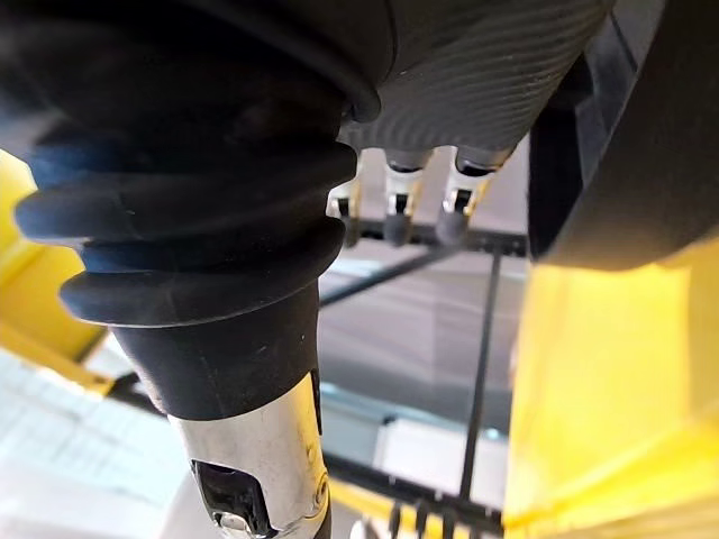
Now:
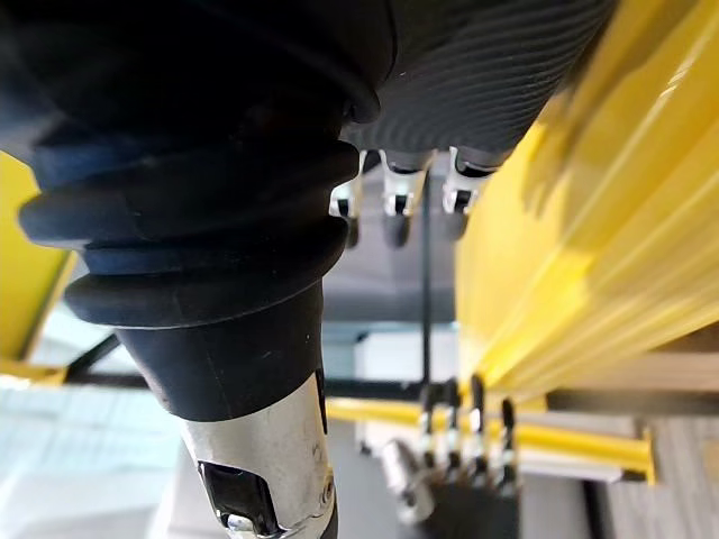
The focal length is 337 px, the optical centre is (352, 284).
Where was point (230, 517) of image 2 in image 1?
on the gripper
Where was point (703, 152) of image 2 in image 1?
out of view
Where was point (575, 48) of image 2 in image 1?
on the gripper
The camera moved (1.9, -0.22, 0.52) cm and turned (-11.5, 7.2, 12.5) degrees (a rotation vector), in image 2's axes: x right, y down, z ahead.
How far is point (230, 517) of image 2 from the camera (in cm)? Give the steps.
In image 1: it moves with the camera, so can't triangulate
Depth by eye ≈ 9.9 cm
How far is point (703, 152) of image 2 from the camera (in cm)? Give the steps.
In image 1: out of view, so can't triangulate
Depth by eye ≈ 6.8 cm
